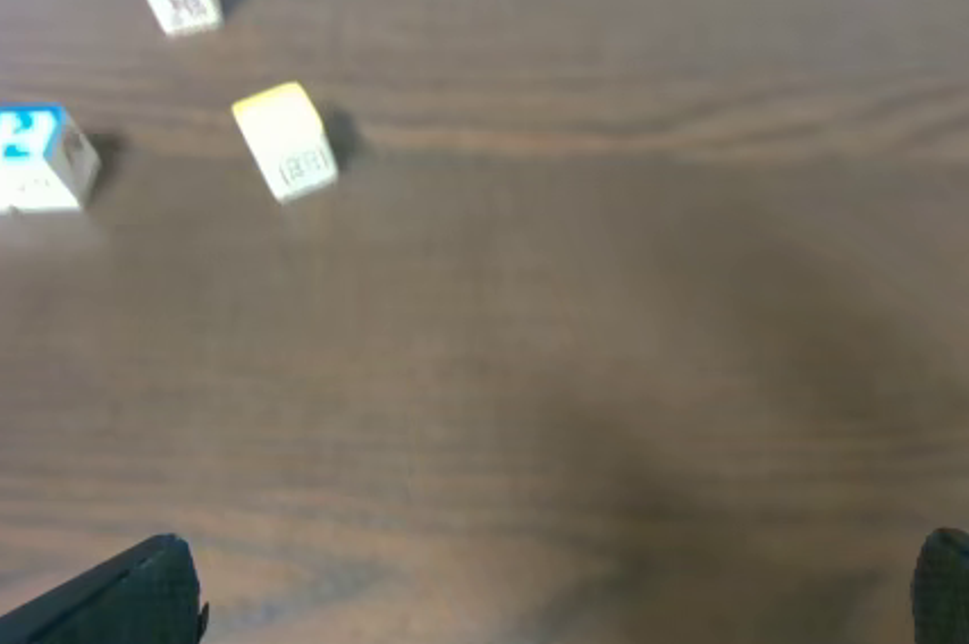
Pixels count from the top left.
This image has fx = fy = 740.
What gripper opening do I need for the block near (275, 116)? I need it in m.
Around 0.030m.
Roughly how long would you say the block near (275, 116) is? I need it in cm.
Around 4.3cm.
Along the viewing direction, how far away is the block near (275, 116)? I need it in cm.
Around 30.2cm.
